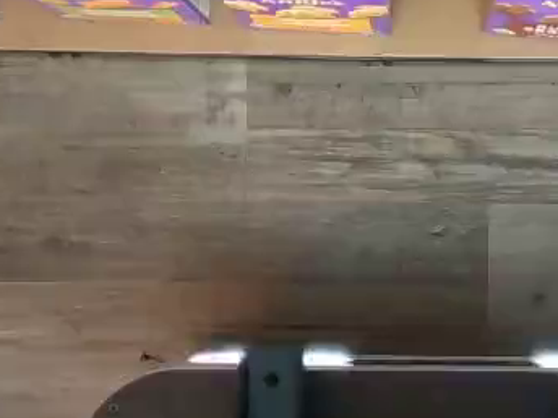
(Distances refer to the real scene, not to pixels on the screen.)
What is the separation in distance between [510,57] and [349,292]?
28.4 cm

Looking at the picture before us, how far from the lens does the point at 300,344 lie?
100.0cm

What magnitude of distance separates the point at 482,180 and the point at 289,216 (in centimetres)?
20.1

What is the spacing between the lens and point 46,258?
3.393 feet

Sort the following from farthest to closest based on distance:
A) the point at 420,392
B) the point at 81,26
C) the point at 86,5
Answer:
the point at 81,26 → the point at 86,5 → the point at 420,392

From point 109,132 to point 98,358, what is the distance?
0.232 metres

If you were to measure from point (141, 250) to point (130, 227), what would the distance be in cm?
2.6

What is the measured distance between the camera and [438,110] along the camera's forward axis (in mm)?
983

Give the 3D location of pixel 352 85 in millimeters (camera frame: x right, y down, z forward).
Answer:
(75, -126, 995)

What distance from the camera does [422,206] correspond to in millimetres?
985

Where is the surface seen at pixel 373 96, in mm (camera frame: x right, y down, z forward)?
(96, -115, 992)

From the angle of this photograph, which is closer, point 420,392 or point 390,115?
point 420,392

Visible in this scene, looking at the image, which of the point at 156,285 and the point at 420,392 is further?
the point at 156,285

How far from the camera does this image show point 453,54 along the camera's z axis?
0.911 meters

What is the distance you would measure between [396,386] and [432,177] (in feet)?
1.215

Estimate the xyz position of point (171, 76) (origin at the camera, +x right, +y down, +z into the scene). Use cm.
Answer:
(-10.9, -13.5, 101.9)

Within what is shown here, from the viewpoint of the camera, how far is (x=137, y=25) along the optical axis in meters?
0.953

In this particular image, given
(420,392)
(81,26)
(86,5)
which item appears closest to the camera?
(420,392)

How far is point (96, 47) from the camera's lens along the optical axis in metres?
0.965

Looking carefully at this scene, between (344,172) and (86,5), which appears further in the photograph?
(344,172)

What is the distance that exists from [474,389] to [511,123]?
1.312 ft

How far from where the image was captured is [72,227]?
3.384 ft

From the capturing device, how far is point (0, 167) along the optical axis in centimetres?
104.1
